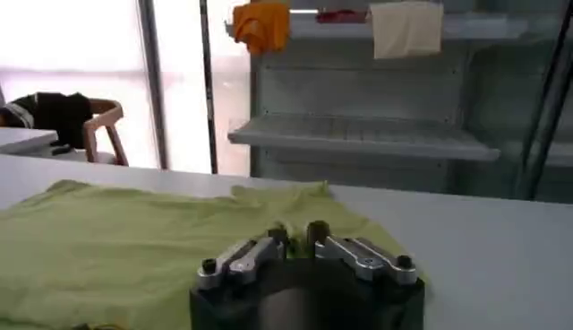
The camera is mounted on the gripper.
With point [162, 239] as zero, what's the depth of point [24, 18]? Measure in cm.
146.5
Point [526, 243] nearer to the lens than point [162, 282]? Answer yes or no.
No
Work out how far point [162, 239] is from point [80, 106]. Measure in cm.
171.1
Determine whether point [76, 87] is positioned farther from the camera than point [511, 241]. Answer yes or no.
Yes
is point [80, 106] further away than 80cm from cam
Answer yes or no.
Yes
